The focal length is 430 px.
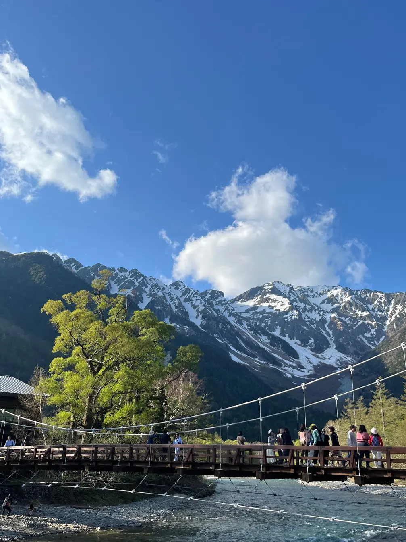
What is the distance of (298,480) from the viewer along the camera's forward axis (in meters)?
46.9

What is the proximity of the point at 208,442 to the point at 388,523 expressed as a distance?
73.0 ft

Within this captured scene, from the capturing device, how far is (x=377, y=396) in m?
63.6

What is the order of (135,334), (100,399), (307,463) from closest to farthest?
1. (307,463)
2. (100,399)
3. (135,334)

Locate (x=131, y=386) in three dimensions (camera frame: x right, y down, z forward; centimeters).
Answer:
(-447, 733, 2672)

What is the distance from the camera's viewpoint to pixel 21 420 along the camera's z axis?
32.9 m

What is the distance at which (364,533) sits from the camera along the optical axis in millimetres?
19636

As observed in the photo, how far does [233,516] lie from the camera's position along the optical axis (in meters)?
24.5

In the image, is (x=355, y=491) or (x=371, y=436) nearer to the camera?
(x=371, y=436)

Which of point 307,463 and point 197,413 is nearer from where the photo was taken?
point 307,463

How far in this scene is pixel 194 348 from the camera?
36.1 meters

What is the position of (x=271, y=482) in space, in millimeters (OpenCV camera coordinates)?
(7599, 23528, 46724)

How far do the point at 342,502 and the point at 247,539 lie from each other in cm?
1382

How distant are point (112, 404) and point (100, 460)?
29.9ft

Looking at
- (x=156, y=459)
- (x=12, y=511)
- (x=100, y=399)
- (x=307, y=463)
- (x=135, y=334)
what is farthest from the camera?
(x=135, y=334)

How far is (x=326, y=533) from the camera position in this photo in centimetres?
1993

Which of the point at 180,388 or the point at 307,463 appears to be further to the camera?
the point at 180,388

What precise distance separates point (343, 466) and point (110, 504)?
693 inches

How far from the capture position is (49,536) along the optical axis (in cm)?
1865

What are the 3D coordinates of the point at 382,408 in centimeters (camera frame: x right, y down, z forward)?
(2462, 1900, 5809)

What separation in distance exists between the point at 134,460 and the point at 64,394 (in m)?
9.94

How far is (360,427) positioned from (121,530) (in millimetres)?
13502

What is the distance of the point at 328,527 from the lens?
69.7ft
